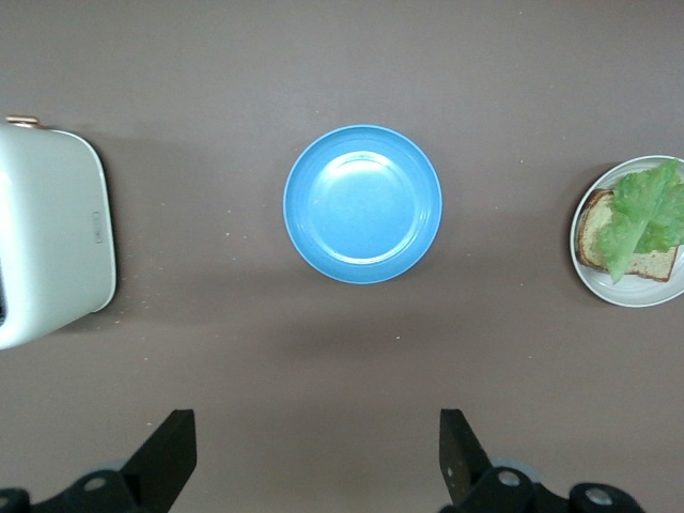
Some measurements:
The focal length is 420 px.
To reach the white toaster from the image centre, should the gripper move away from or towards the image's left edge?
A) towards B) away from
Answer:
A)
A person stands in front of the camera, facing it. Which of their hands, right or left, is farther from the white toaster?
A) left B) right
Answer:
A)
